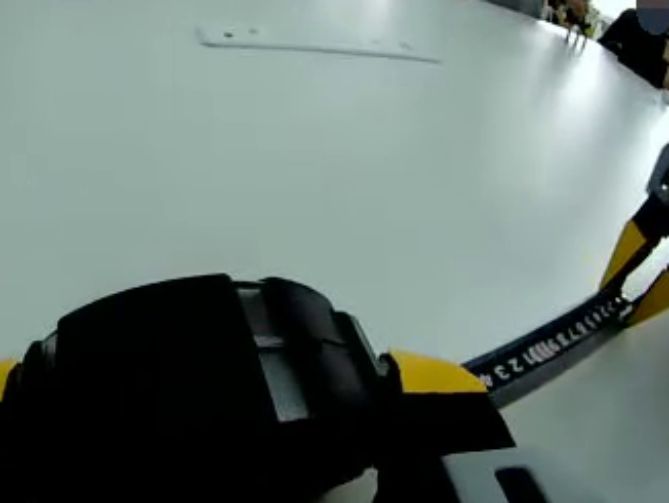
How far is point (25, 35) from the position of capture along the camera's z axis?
31.0cm

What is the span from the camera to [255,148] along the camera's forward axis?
27.0cm

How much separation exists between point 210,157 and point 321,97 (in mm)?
138

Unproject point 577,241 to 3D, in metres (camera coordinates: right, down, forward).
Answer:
(0.192, 0.002, 0.302)

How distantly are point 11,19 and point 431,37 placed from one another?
58.4 centimetres

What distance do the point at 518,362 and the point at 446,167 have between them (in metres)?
0.174

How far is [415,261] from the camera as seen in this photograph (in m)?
0.239

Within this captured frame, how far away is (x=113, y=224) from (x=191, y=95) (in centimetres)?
15.0

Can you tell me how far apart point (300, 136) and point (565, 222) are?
0.222 metres

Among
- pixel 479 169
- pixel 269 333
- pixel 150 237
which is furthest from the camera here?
pixel 479 169

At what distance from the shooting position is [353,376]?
0.083 metres

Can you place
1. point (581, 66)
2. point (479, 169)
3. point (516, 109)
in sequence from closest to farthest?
point (479, 169) < point (516, 109) < point (581, 66)

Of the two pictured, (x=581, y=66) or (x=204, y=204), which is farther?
(x=581, y=66)

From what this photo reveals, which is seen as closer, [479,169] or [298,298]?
[298,298]

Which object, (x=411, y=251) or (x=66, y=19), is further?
(x=66, y=19)

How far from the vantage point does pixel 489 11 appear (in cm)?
103.1

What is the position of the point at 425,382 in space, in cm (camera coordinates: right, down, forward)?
(2.2, 3.1, 9.7)

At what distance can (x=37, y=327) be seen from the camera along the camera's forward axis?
142mm

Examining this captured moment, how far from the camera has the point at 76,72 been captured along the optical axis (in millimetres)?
281

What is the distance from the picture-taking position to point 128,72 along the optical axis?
0.301 meters

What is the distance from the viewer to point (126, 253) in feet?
0.601

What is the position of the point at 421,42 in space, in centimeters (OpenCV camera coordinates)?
(13.9, -28.7, 56.5)

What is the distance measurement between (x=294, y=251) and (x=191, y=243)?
0.051 meters
